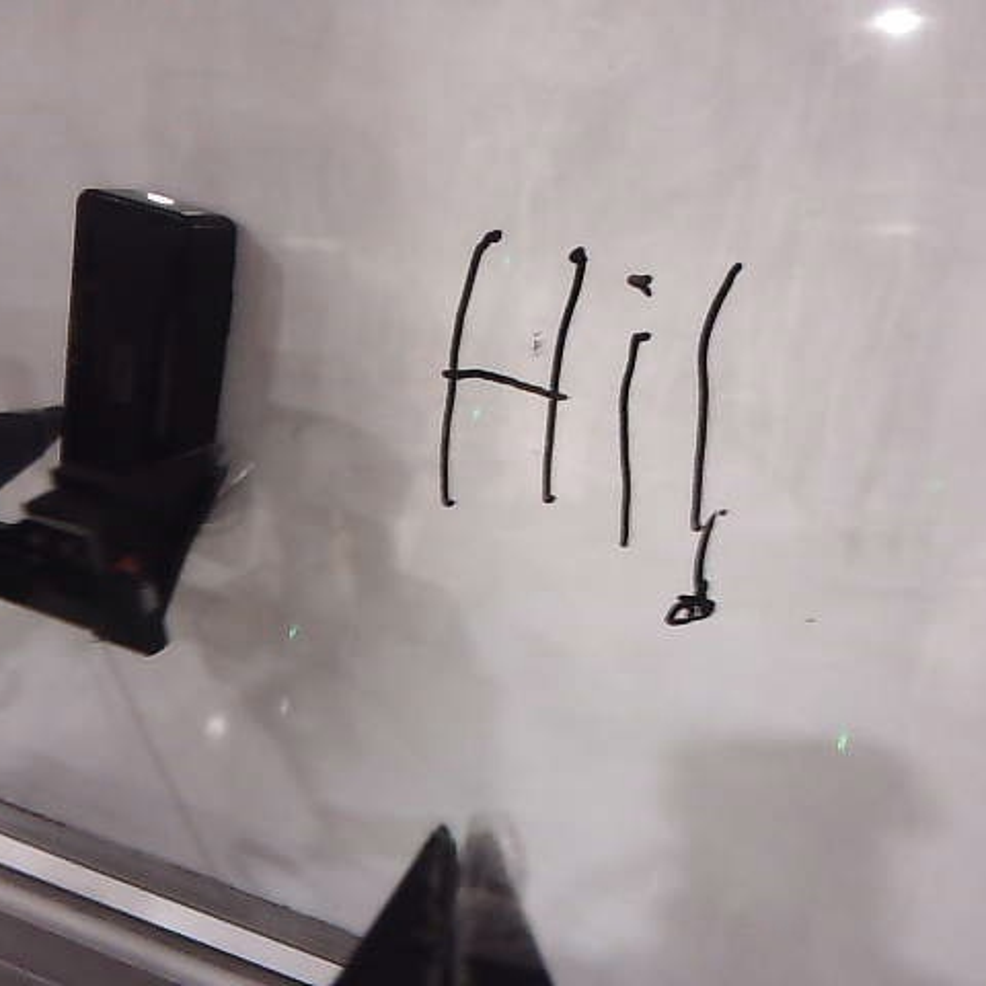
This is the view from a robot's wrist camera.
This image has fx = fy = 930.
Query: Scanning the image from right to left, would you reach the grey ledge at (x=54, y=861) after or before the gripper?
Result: after
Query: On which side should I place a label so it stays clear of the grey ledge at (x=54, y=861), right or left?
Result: right
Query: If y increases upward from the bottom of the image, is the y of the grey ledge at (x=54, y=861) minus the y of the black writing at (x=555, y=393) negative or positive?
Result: negative
